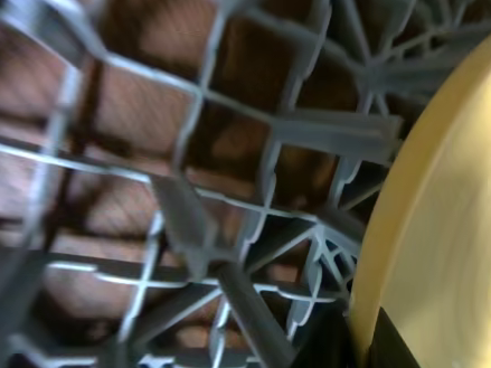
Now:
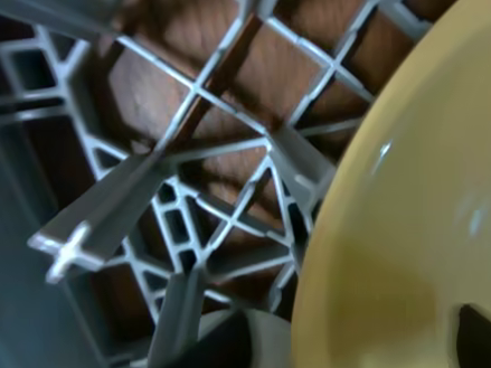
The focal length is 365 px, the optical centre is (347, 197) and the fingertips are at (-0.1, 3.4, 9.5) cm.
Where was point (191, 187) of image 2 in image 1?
[165, 355]
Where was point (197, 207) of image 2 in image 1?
out of view
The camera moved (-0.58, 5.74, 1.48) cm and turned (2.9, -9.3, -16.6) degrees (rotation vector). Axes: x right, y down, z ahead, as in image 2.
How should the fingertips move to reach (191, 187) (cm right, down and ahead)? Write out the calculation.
Same point in image 1: (165, 355)
Lens distortion: small
Corrected for the turn = (165, 355) rotated by (-2.9, 9.3, 16.6) degrees = (194, 317)
Shift in y = 317 - 187 = 130 px
Pixels from centre = 317 - 197 = 120 px
Depth = (focal length * move down - pixels from centre * move ahead) / shift = (365 * 5.74 - 120 * 1.48) / 130 = (2095.1 - 177.6) / 130 = 1917.5 / 130 = 14.8 cm
Right of the camera = (x - centre x) * depth / focal length = (191 - 347) * 14.8 / 365 = -6.3 cm
Down from the camera = (y - centre y) * depth / focal length = (187 - 197) * 14.8 / 365 = -0.4 cm
From the fingertips = (right, down, depth) - fingertips = (-6.3, -0.4, 14.8) - (-0.1, 3.4, 9.5) = (-6.2, -3.8, 5.3) cm
If I closed now, would that point be between the fingertips? no
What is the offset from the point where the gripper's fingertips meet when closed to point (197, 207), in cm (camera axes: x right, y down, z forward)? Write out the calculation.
Same point in image 1: out of view, so can't triangulate
Depth by eye: about 15.1 cm
Right of the camera = (x - centre x) * depth / focal length = (197 - 347) * 15.1 / 365 = -6.2 cm
Down from the camera = (y - centre y) * depth / focal length = (207 - 197) * 15.1 / 365 = 0.4 cm
From the fingertips = (right, down, depth) - fingertips = (-6.2, 0.4, 15.1) - (-0.1, 3.4, 9.5) = (-6.1, -3.0, 5.6) cm
If I closed now, would that point be between the fingertips? no
